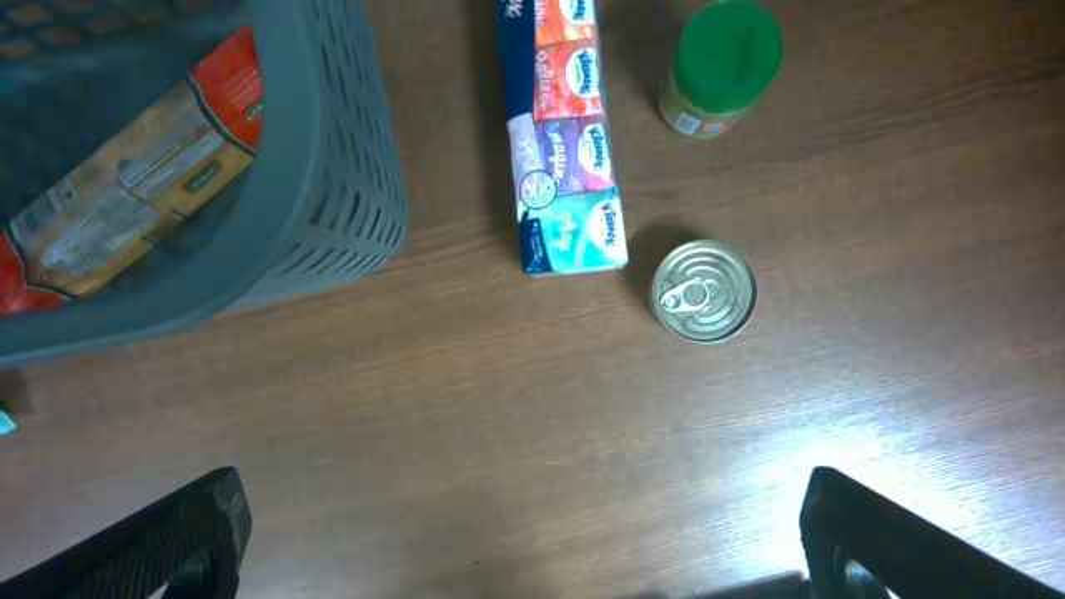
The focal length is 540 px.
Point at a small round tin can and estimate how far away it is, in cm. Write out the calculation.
Location: (704, 285)
Opposite edges: (658, 268), (751, 315)
Size in pixels = sqrt((751 - 658)**2 + (315 - 268)**2) = 104 px
Physical size ~ 7.6 cm
Distance = focal length * physical size / size in pixels = 540 * 7.6 / 104 = 39.5 cm
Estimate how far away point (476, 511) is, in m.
0.435
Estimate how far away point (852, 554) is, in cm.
8.1
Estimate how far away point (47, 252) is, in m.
0.392
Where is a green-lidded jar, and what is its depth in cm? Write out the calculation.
Location: (729, 55)
Opposite edges: (679, 48), (762, 90)
Size in pixels = sqrt((762 - 679)**2 + (90 - 48)**2) = 93 px
Physical size ~ 6.0 cm
Distance = focal length * physical size / size in pixels = 540 * 6.0 / 93 = 34.8 cm
